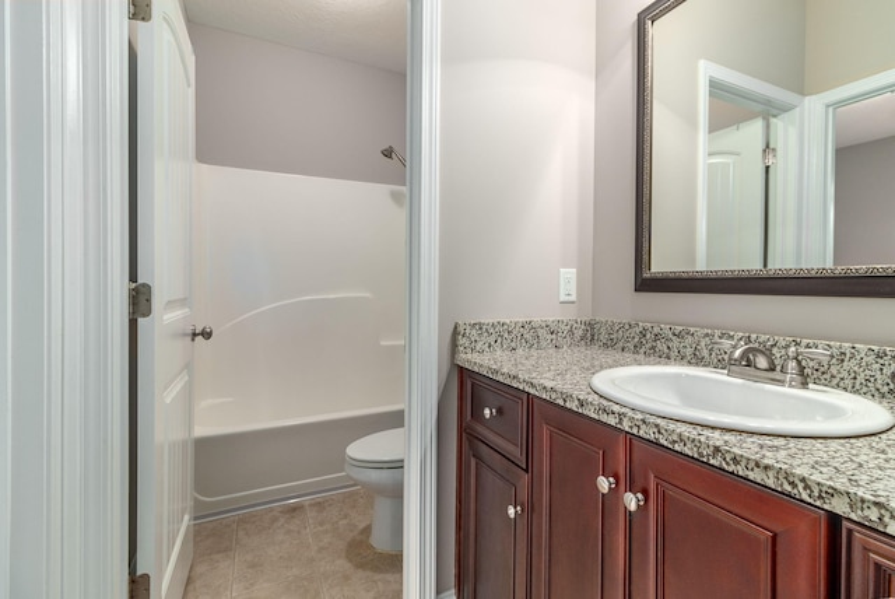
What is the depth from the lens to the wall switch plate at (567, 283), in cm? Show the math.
Opposite edges: (567, 268), (567, 303)
Physical size across the view ≈ 12.9 cm
Size in pixels = 303 − 268 = 35 px
Focal length ≈ 410 px
Depth = focal length × physical size / size in pixels = 410 × 12.9 / 35 = 151.1 cm
